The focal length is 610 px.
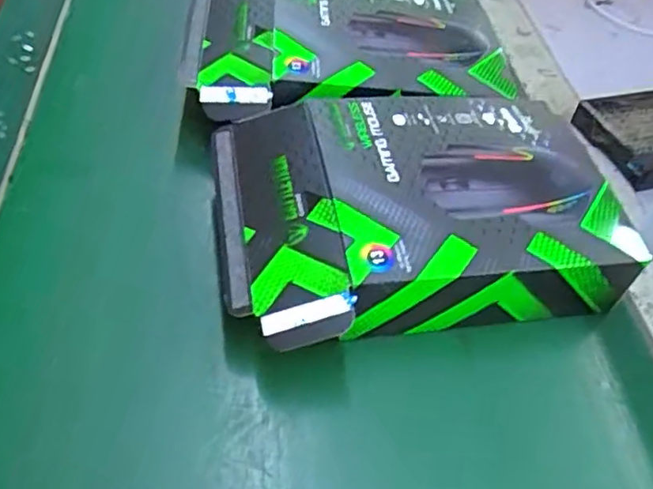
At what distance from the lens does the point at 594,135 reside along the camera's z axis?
50.0 cm

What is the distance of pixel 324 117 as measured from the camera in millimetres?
402

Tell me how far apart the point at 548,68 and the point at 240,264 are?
1.267ft

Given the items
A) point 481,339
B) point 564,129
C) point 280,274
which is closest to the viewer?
point 280,274

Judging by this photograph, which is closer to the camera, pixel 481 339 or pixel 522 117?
pixel 481 339

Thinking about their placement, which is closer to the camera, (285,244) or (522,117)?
(285,244)

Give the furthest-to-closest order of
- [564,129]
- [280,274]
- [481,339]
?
[564,129] → [481,339] → [280,274]

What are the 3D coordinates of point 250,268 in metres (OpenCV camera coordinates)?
(-0.042, 0.014, 0.341)

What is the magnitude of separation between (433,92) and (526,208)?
0.122m

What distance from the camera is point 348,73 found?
1.436 ft

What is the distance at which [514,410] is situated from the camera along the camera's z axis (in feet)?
1.128

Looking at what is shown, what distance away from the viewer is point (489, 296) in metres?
0.345

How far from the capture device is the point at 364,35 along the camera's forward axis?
466 millimetres

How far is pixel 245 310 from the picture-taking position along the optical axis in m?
0.323

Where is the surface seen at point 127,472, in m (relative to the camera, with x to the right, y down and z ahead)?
(-0.097, 0.111, 0.306)

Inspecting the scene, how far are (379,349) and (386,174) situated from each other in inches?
4.09

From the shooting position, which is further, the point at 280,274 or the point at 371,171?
the point at 371,171

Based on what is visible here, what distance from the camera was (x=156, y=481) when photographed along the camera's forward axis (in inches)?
11.85

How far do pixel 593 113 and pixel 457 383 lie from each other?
0.288 m

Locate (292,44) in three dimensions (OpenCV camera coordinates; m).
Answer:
(-0.024, -0.146, 0.448)

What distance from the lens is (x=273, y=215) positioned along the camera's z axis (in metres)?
0.359

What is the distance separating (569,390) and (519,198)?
11.6cm

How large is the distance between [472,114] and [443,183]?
78 mm
